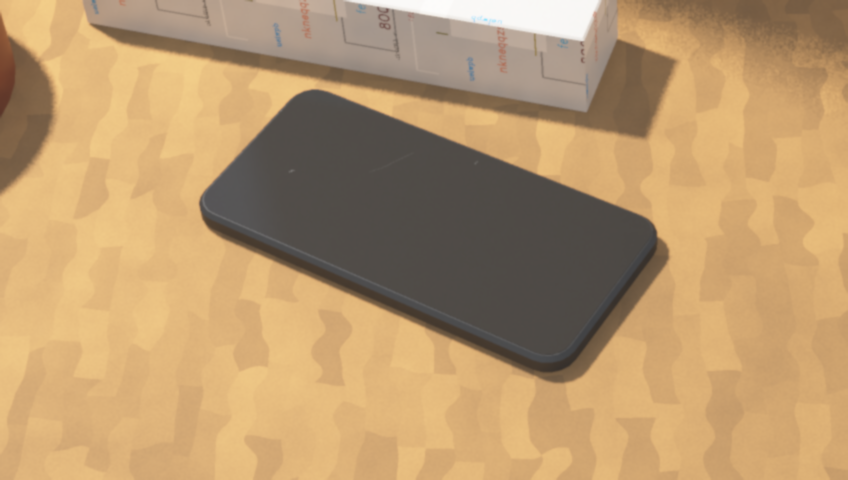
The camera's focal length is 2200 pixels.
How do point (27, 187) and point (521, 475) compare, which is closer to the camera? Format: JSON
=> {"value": "point (521, 475)"}
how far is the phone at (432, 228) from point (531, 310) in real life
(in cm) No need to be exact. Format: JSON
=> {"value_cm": 5}
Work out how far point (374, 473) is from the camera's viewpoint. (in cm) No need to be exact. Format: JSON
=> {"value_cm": 69}
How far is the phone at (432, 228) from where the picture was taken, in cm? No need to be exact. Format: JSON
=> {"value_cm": 75}
